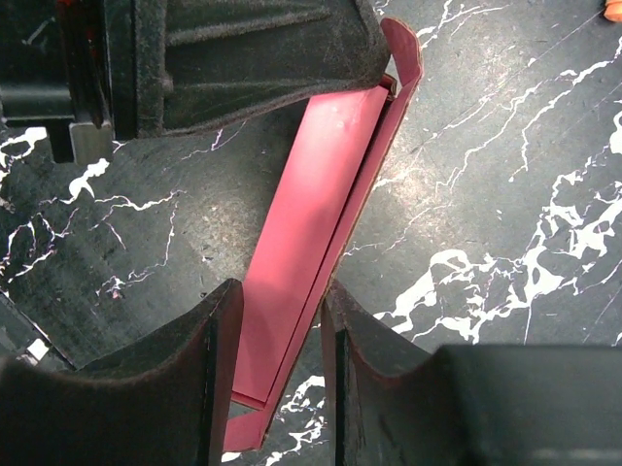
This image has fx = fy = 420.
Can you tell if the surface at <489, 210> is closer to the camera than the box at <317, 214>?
no
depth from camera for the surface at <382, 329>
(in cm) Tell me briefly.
In this image, the depth of the surface at <382, 329> is roughly 9.4 cm.
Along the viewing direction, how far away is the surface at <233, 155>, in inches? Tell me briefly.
The camera is separated from the surface at <233, 155> by 8.6 in.
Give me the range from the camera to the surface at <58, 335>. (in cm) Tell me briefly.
In this image, the depth of the surface at <58, 335> is roughly 23.4 cm.
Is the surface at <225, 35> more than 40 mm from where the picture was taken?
yes
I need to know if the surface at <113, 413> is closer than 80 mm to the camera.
yes
